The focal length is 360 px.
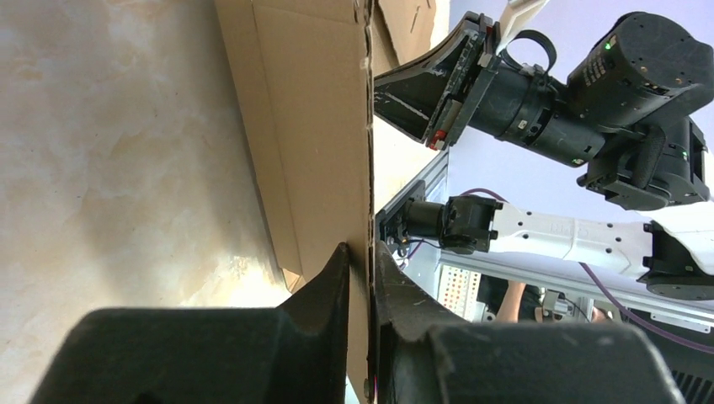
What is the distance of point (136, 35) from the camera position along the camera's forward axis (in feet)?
0.60

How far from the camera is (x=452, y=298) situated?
1.03 meters

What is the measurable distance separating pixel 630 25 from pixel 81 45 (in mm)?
300

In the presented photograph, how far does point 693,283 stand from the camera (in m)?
0.41

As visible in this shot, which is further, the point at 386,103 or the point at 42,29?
the point at 386,103

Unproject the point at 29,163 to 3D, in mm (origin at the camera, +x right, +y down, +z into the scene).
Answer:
(-140, -16, 152)

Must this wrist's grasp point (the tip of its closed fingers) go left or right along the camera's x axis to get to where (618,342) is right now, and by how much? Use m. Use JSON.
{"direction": "right", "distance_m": 0.023}

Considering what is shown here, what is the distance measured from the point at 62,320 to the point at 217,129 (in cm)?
13.3

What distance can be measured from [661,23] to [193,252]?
1.081 feet

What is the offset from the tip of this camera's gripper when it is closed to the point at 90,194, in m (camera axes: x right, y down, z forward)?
(-0.132, -0.023, 0.025)

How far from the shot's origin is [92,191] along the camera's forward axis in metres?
0.17

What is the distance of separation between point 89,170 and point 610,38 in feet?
0.99

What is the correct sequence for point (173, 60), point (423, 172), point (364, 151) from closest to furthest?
point (364, 151)
point (173, 60)
point (423, 172)

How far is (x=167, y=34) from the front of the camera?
0.644 feet

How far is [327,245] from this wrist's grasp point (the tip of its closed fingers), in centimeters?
2.1

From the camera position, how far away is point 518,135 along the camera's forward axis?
0.971ft

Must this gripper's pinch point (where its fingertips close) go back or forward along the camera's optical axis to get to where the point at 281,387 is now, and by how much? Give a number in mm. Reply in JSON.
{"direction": "back", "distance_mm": 116}

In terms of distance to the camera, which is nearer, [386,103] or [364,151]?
[364,151]

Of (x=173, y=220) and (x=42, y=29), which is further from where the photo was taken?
(x=173, y=220)

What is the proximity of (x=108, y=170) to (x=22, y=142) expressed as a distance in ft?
0.12

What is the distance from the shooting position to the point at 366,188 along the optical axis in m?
0.12

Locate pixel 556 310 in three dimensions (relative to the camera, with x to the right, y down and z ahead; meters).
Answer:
(0.561, 0.315, 1.043)

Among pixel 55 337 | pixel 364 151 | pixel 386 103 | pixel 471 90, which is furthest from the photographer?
pixel 386 103

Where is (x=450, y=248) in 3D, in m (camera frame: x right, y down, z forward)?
(0.135, 0.072, 0.560)

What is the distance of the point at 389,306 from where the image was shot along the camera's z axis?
82mm

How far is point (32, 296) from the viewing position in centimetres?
16.0

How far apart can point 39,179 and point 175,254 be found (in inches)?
3.30
